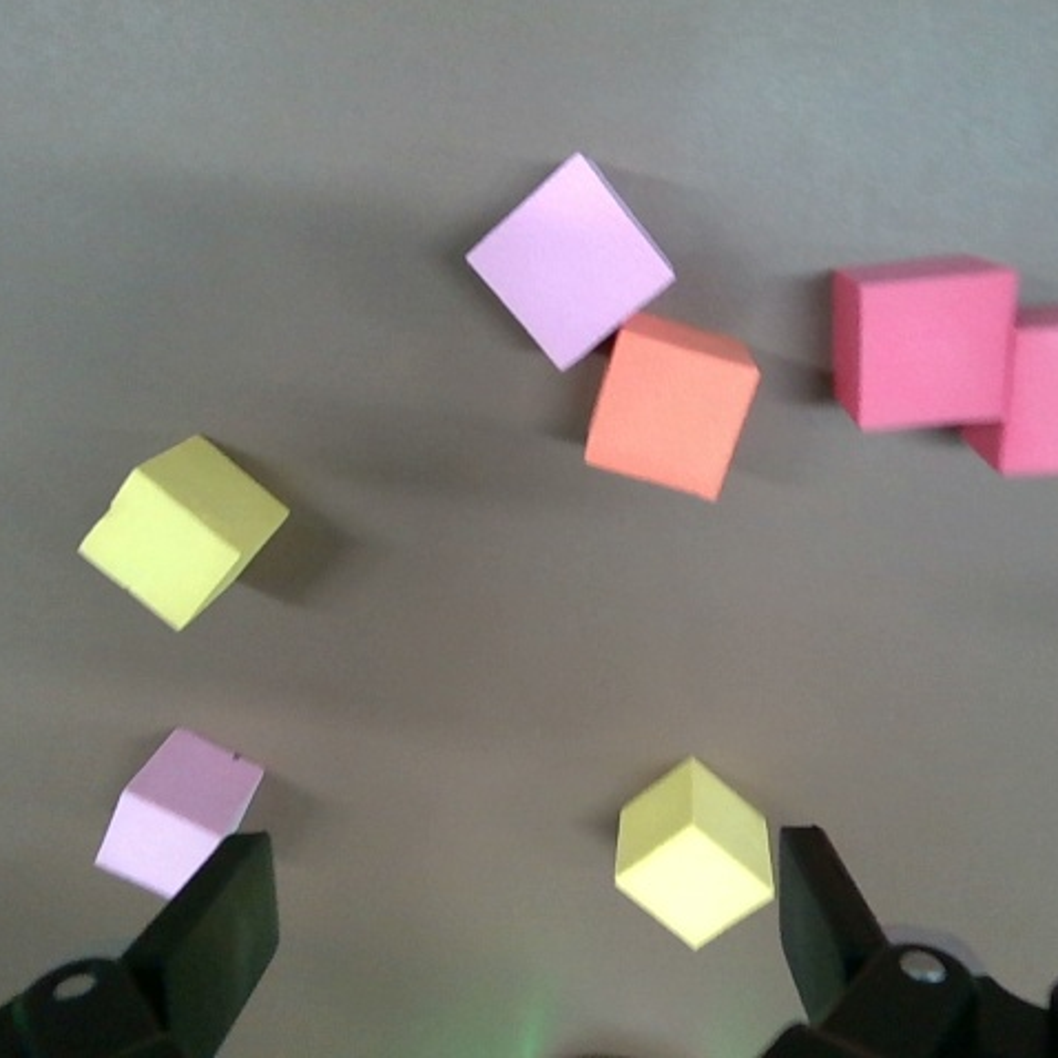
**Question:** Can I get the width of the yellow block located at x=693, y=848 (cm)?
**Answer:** approx. 9.1 centimeters

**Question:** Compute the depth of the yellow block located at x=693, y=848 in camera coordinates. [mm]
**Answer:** approx. 450 millimeters

